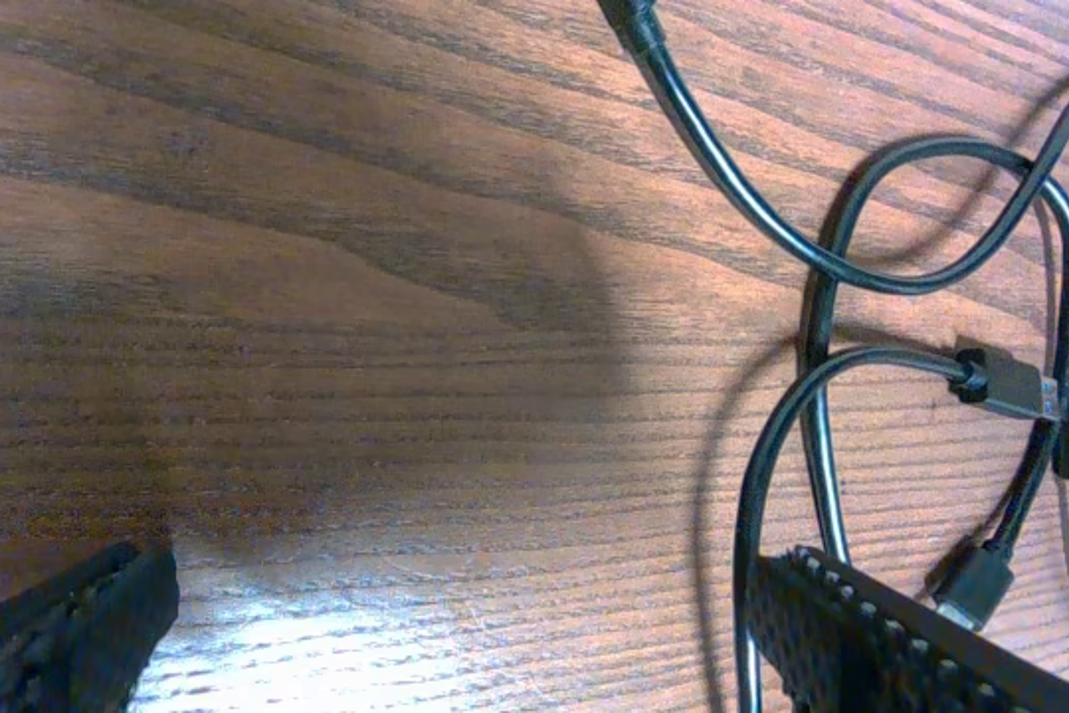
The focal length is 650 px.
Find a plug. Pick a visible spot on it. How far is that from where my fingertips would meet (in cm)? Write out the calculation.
Where the fingertips would meet: pixel (460, 585), depth: about 9.5 cm
Plug: pixel (969, 595), depth: about 16.9 cm
Forward = object depth - fingertip depth = 16.9 - 9.5 = 7.4 cm
Right of the fingertips: about 13.4 cm
Down from the fingertips: about 2.9 cm
Distance = sqrt(forward^2 + right^2 + down^2) = sqrt(7.4^2 + 13.4^2 + 2.9^2) = 15.6 cm
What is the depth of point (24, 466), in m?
0.092
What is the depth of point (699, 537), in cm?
14.0
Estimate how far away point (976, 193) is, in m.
0.175
